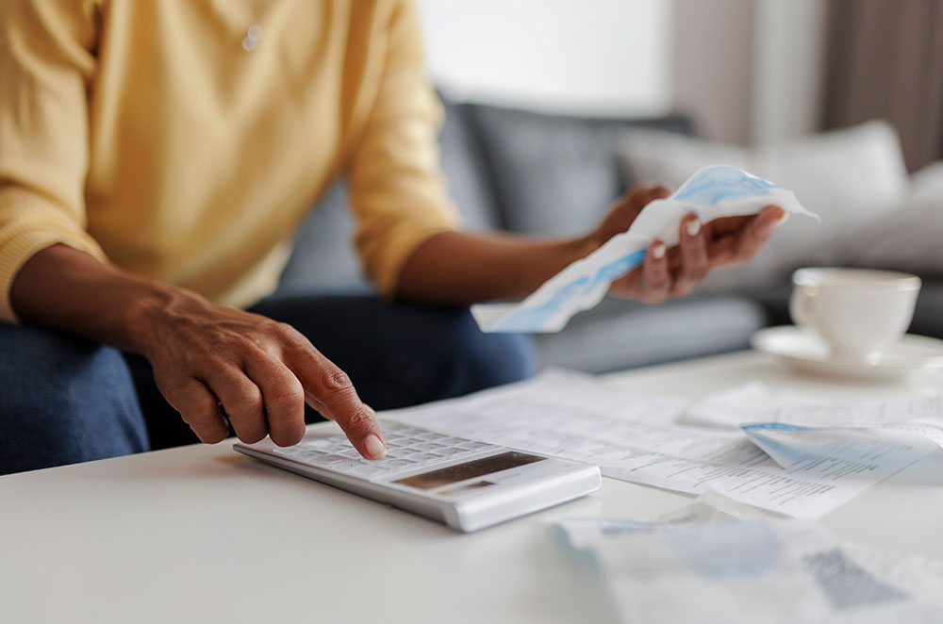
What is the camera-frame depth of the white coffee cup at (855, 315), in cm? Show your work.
Edges: (789, 312), (914, 312)
Physical span across the line of sight ≈ 12.9 cm
Span in the image = 914 − 789 = 125 px
Focal length ≈ 800 px
Distance = focal length × physical span / span in the image = 800 × 12.9 / 125 = 82.6 cm
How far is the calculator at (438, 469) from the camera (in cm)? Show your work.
Edges: (233, 446), (600, 487)
Physical span across the line of sight ≈ 20.2 cm
Span in the image = √((600 − 233)² + (487 − 446)²) = 369 px
Distance = focal length × physical span / span in the image = 800 × 20.2 / 369 = 43.8 cm
